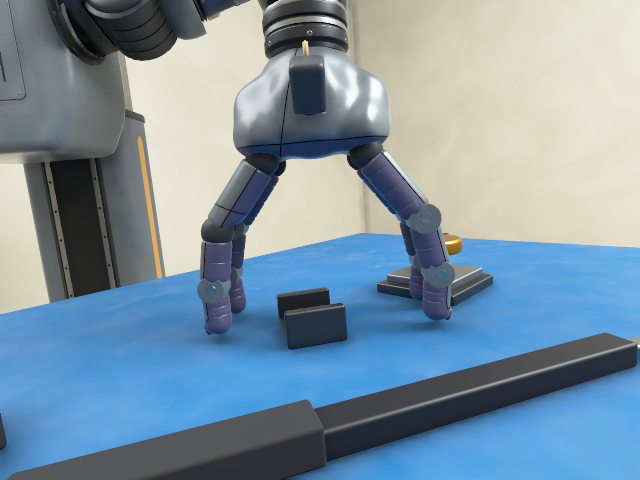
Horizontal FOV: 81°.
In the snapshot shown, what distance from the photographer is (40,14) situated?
552mm

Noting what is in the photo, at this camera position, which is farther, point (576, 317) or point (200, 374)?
point (576, 317)

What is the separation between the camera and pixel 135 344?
11.25 inches

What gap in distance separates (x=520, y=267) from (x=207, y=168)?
1591 mm

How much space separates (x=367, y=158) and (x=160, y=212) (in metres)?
1.56

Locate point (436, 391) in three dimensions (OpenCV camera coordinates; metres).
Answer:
(0.052, 0.067, 0.168)

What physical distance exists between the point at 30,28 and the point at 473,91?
1880mm

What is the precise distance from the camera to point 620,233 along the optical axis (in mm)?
1582

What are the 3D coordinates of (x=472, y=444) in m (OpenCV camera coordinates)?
(0.062, 0.083, 0.153)

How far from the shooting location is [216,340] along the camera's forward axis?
281 millimetres

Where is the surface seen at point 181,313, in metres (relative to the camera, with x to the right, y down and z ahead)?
(-0.129, 0.068, 0.351)

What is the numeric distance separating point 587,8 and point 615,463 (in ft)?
6.57

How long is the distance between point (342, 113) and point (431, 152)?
2.04 meters

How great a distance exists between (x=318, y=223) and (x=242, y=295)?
197.0 centimetres

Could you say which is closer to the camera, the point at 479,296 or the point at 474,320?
the point at 474,320

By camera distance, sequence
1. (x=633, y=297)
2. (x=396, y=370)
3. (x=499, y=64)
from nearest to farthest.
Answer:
(x=396, y=370), (x=633, y=297), (x=499, y=64)

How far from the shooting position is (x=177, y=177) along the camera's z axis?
5.502ft

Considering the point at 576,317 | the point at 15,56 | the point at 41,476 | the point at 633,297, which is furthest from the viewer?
the point at 15,56

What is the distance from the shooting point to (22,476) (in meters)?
0.13

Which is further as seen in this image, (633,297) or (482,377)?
(633,297)

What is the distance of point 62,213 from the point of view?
0.78m

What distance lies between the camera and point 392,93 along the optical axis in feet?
7.43

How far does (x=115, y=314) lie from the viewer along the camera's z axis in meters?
0.36
